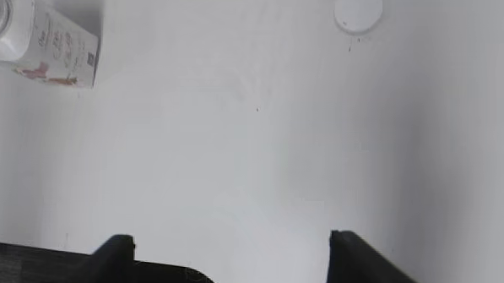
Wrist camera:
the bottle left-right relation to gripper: left
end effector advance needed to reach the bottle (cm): 23.5
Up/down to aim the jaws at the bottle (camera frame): up
